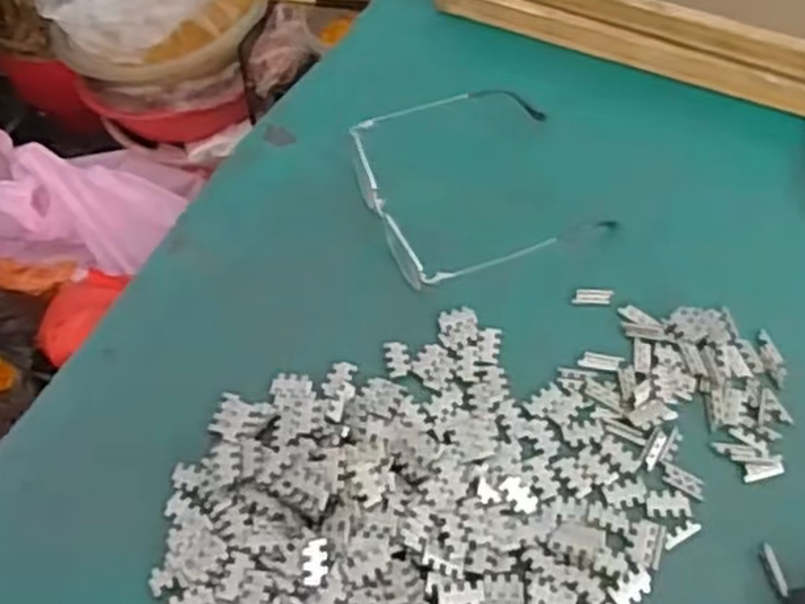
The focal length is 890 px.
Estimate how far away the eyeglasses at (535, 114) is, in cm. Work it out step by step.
Edge pixels: (409, 286), (616, 220)
True size: about 13.7 cm
Size in the image = sqrt((616 - 409)^2 + (286 - 220)^2) = 217 px
Distance = focal length * true size / size in the image = 890 * 13.7 / 217 = 56.2 cm
